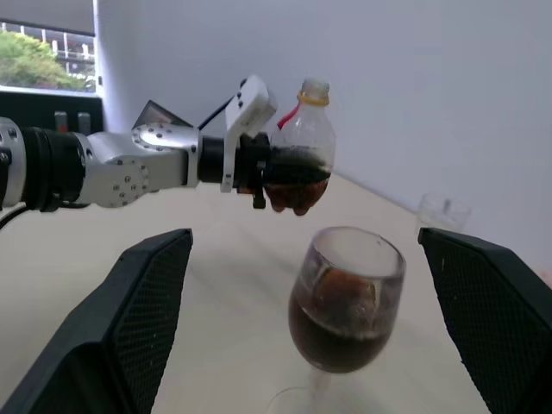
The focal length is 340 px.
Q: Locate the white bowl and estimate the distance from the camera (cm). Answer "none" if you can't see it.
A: none
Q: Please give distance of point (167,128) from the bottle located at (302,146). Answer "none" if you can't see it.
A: My estimate is 13 cm.
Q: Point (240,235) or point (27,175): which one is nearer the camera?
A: Point (27,175).
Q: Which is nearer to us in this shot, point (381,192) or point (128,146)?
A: Going with point (128,146).
